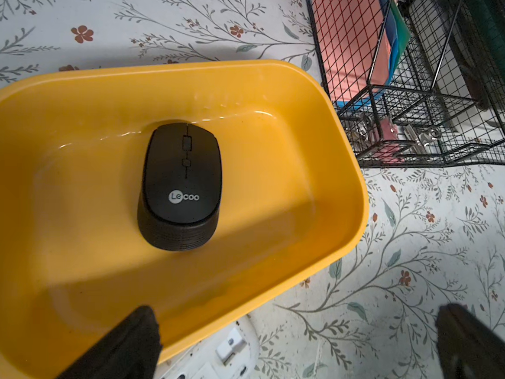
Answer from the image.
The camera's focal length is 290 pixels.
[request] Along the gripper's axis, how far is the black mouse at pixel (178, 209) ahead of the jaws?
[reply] 105mm
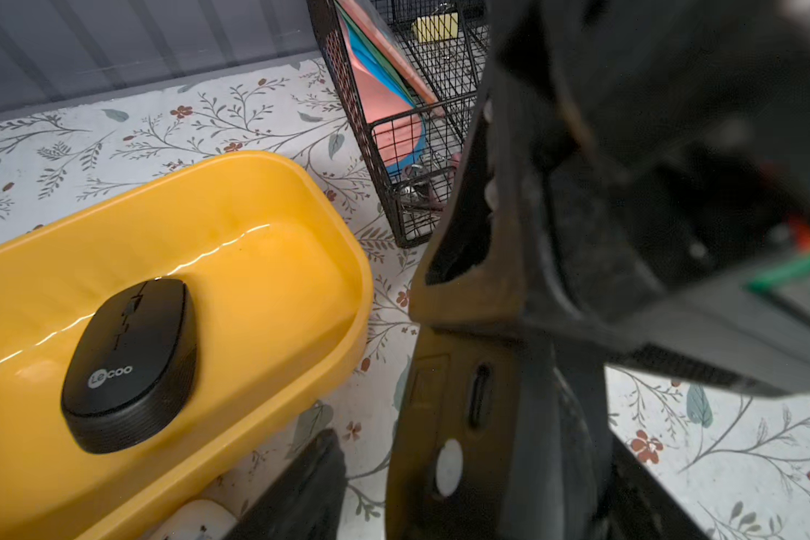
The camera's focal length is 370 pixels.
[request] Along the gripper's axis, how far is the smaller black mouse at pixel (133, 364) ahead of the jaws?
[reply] 88mm
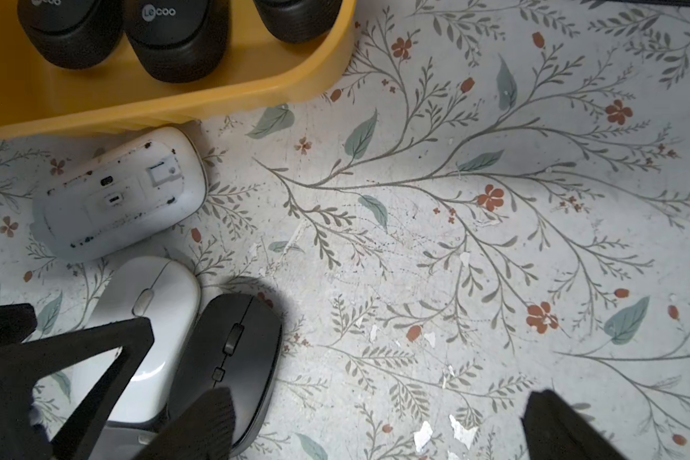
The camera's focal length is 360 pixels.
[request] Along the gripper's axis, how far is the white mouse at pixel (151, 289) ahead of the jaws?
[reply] 116mm
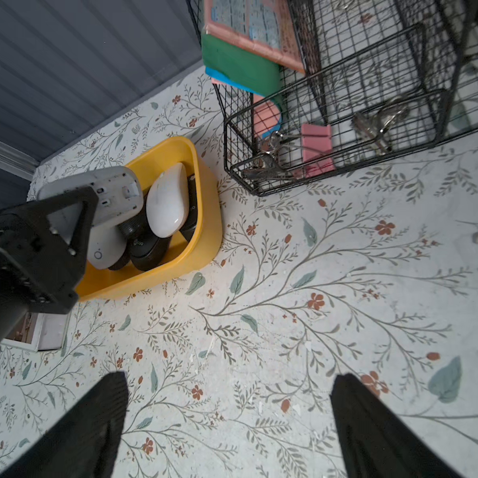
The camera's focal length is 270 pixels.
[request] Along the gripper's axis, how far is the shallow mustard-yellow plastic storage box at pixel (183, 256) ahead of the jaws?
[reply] 178mm
